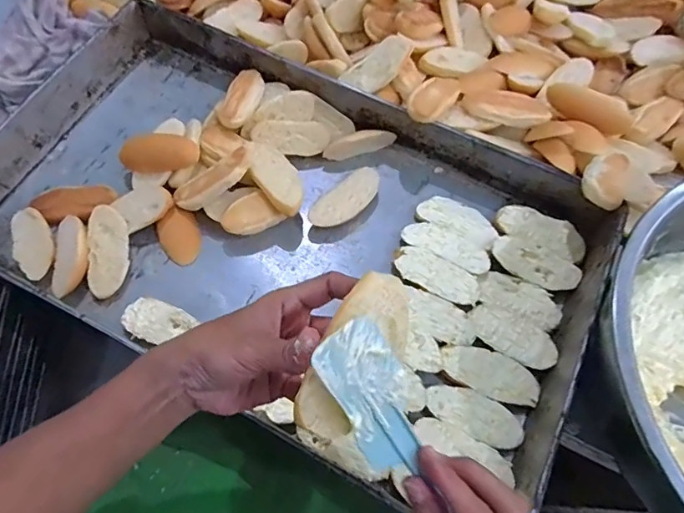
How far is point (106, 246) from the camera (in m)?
0.485
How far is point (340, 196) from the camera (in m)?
0.509
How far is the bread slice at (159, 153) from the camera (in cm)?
51.5
